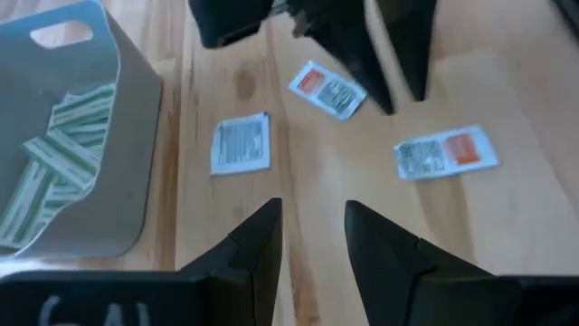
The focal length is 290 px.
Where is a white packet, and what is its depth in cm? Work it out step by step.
Position in the image: (443, 154)
Edge pixels: (398, 163), (491, 144)
Size in the image = sqrt((491 - 398)**2 + (163 - 144)**2) = 95 px
Physical size ~ 6.3 cm
Distance from the camera = focal length * physical size / size in the image = 290 * 6.3 / 95 = 19.2 cm
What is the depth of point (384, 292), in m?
0.074
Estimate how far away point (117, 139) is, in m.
0.213
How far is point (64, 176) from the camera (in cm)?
25.2
